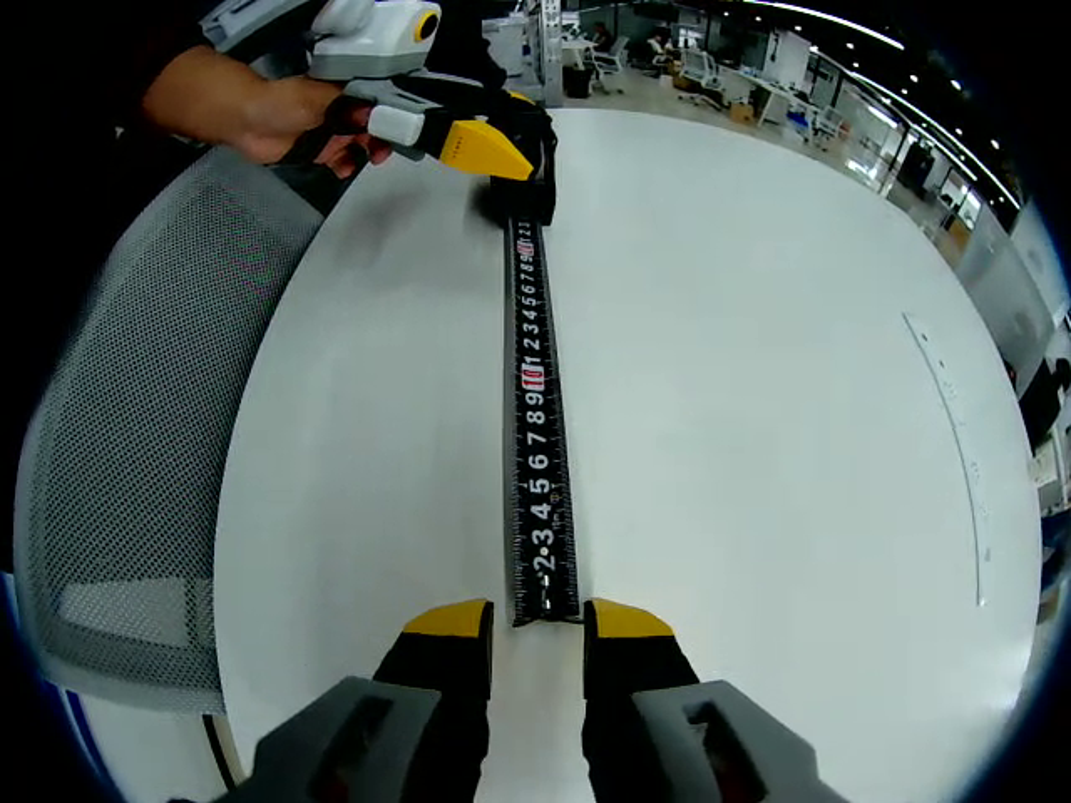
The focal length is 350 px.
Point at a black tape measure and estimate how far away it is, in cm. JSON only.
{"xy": [538, 459], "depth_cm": 14.4}
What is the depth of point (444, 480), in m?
0.153
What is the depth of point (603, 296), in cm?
18.9
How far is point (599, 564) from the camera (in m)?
0.136
